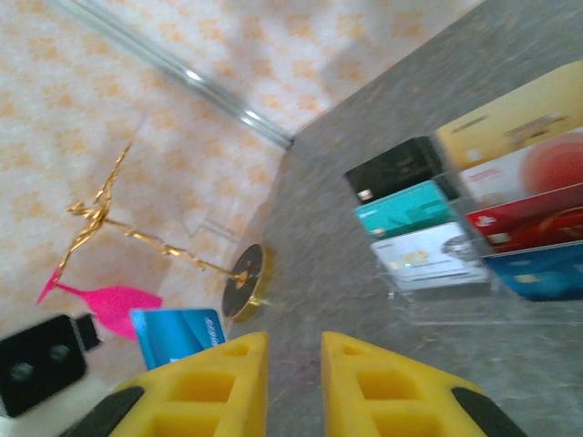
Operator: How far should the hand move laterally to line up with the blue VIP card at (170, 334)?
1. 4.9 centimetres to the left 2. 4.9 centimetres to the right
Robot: 1
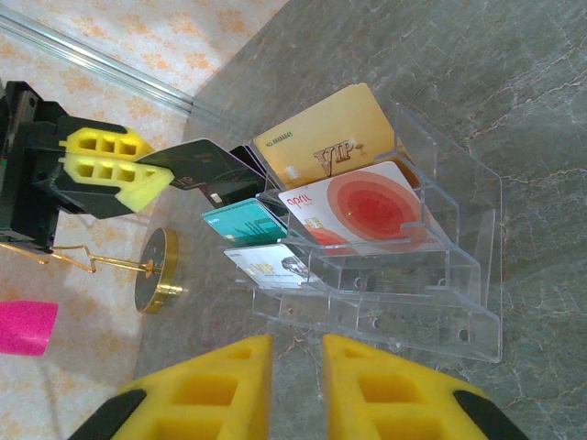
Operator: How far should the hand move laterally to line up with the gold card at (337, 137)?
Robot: 1.9 centimetres to the right
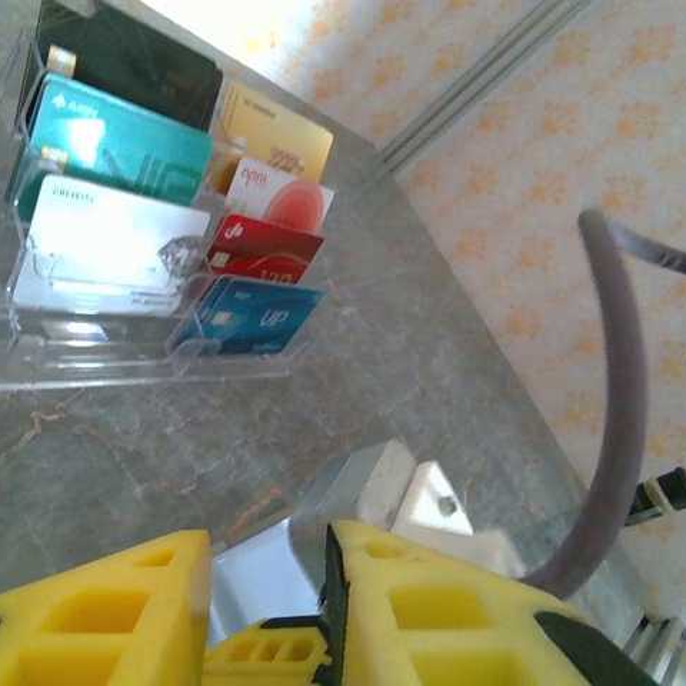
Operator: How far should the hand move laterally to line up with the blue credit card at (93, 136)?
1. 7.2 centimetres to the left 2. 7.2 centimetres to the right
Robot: 1
